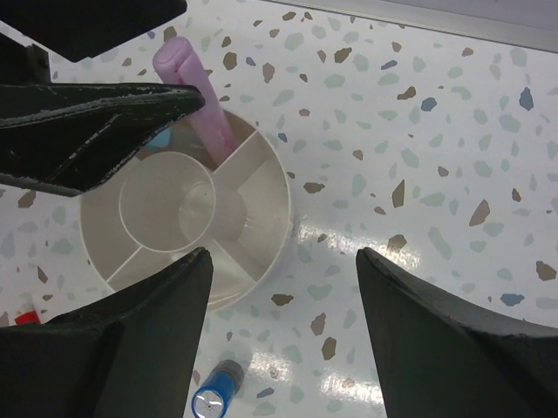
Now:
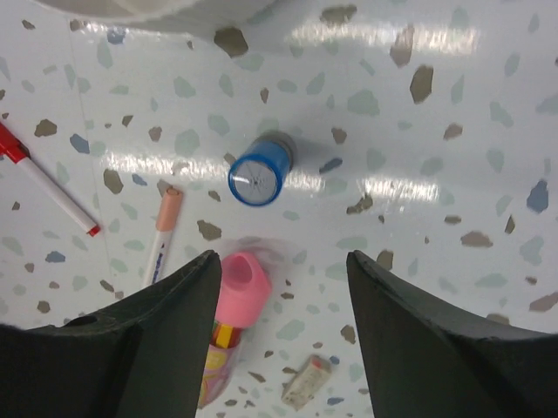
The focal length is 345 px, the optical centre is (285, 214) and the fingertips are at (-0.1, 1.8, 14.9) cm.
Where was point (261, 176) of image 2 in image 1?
[213, 402]
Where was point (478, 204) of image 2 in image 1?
out of view
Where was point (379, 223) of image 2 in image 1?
out of view
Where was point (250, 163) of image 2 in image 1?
[207, 392]
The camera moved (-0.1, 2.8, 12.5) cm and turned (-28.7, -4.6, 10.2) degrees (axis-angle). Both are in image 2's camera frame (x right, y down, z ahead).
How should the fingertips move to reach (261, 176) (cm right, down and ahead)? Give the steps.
In image 1: (213, 402)
Lens distortion: too large to triangulate
Depth by eye ≈ 16.7 cm
Right of the camera = (x - centre x) · depth / focal length = (261 - 285) · 16.7 / 345 = -1.2 cm
Down from the camera = (y - centre y) · depth / focal length = (176 - 214) · 16.7 / 345 = -1.8 cm
Offset = (right, down, depth) - fingertips = (-1.2, -1.8, 16.7) - (-0.1, 1.8, 14.9) = (-1.1, -3.6, 1.8) cm
Between the fingers? no
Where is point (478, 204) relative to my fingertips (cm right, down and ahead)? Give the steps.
In image 1: out of view, so can't triangulate
Depth by eye ≈ 21.9 cm
Right of the camera ≈ 12.4 cm
Down from the camera ≈ -0.6 cm
Offset = (right, down, depth) - fingertips = (12.4, -0.6, 21.9) - (-0.1, 1.8, 14.9) = (12.5, -2.4, 7.0) cm
Between the fingers? no
